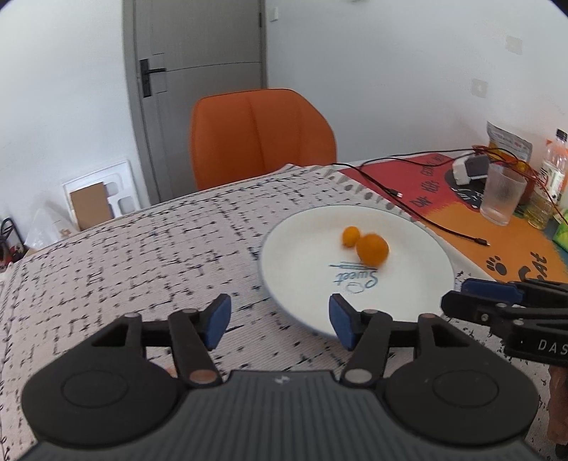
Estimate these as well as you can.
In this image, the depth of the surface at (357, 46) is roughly 0.850 m.
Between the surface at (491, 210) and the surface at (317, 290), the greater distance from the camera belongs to the surface at (491, 210).
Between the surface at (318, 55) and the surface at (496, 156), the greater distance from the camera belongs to the surface at (318, 55).
